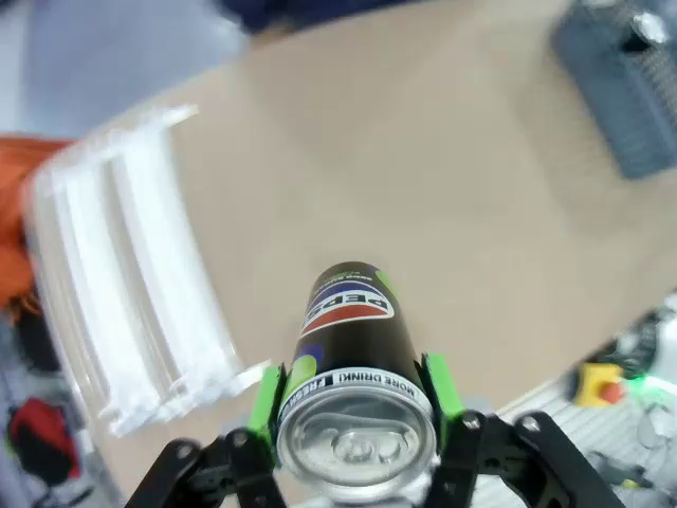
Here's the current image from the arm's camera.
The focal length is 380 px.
From the lens, the dispenser at column 127, row 275 is about 454 millimeters away.
Seen from the camera, pixel column 278, row 73 lies at a depth of 480 millimeters.
Pixel column 183, row 18 lies at roughly 1297 millimeters from the camera.
Measured in 3D, the distance from the dispenser at column 127, row 275 to pixel column 469, row 30 is 603 millimeters.
The distance from the camera to pixel column 145, row 57 is 1291 millimeters.
Of pixel column 61, row 431 and pixel column 469, row 30, the shallower in depth is pixel column 469, row 30.
The range from the camera to pixel column 112, row 65 is 1284 millimeters.
In this image, the depth of pixel column 462, row 155 is roughly 472 millimeters.
